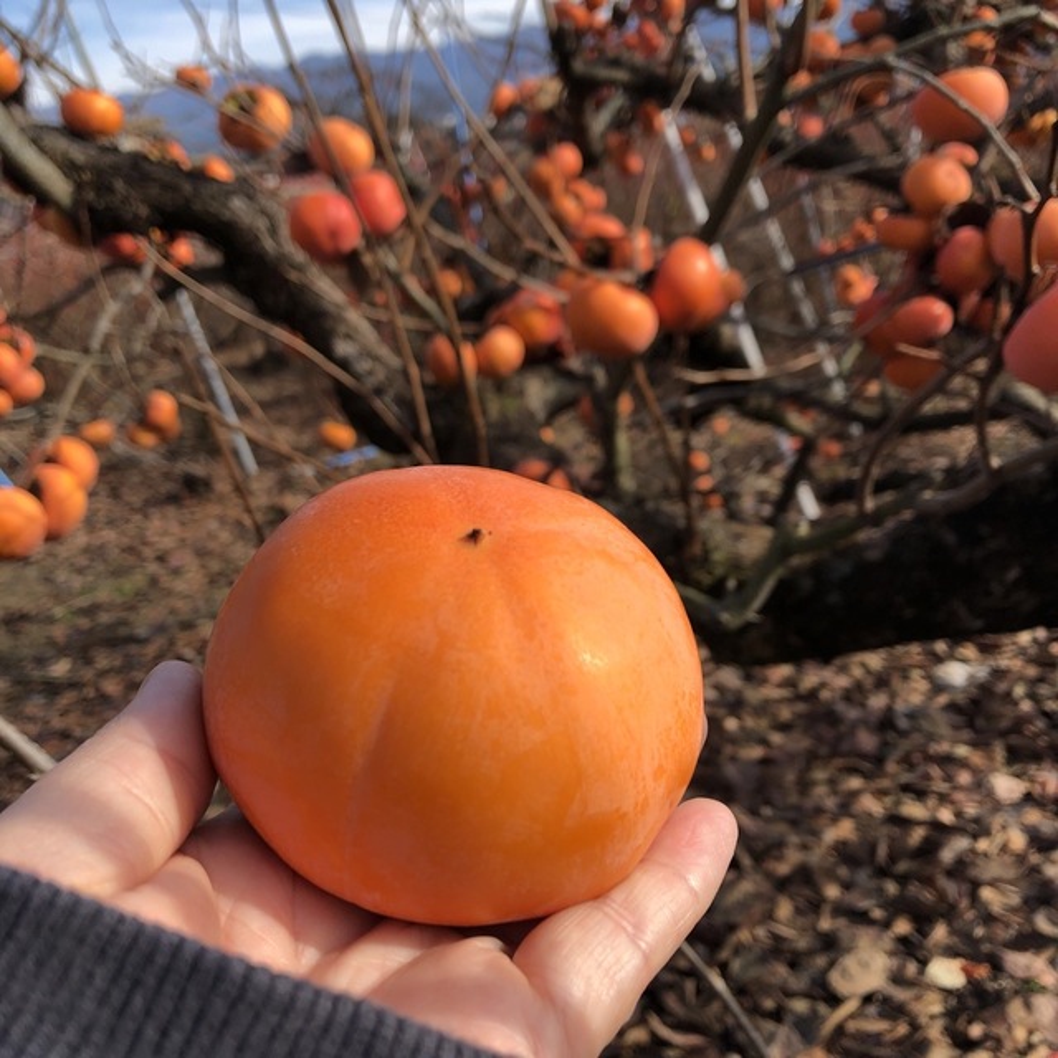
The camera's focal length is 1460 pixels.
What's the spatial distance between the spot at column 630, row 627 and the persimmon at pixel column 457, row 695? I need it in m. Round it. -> 0.04 m
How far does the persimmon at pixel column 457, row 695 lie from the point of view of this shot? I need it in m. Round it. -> 0.27 m
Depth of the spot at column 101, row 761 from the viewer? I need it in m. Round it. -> 0.30 m
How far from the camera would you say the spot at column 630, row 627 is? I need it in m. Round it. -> 0.28 m
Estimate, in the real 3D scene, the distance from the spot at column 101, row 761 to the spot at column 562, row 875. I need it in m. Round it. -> 0.10 m
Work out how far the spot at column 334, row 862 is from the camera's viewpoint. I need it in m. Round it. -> 0.28 m
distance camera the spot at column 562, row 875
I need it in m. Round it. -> 0.28 m
